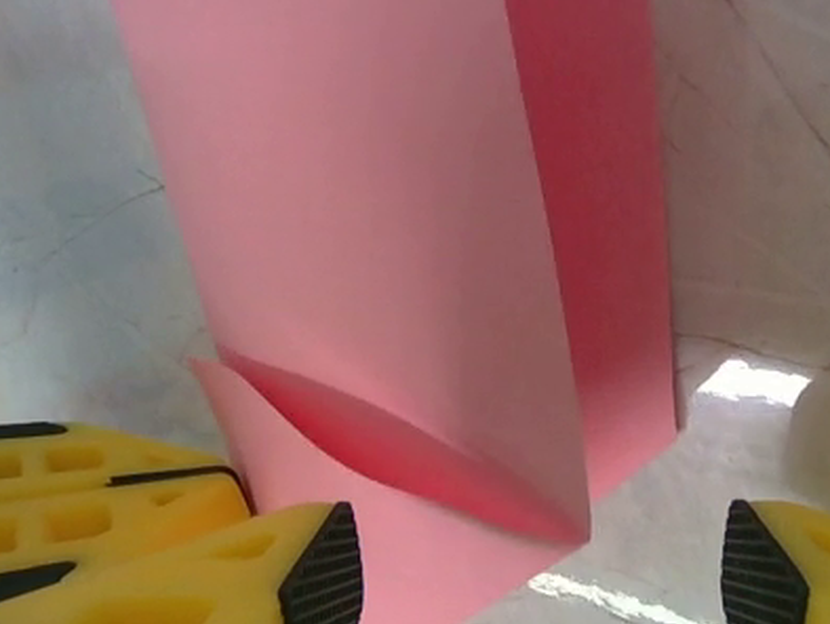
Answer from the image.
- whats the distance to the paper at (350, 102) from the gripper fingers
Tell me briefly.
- Straight-line range from the fingertips to the paper at (350, 102): 5.8 cm.
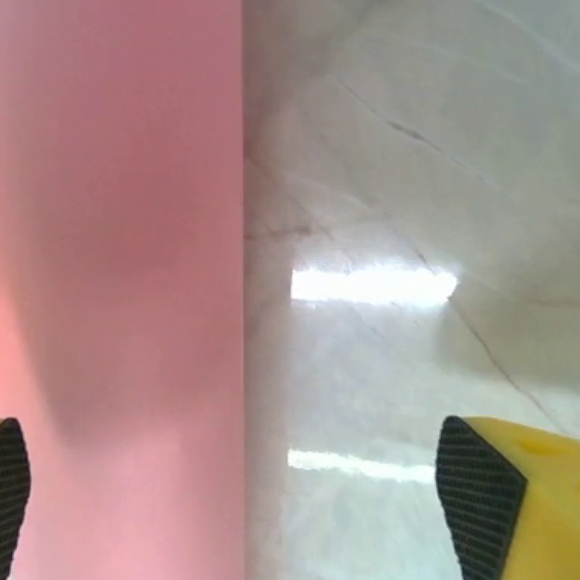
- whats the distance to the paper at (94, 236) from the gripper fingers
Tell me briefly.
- Straight-line range from the fingertips to the paper at (94, 236): 4.4 cm.
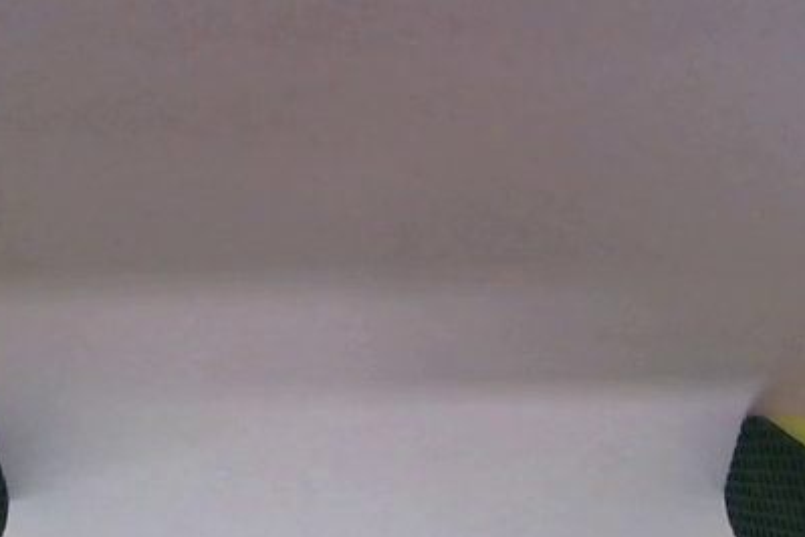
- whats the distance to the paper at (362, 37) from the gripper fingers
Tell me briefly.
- Straight-line range from the fingertips to the paper at (362, 37): 5.1 cm.
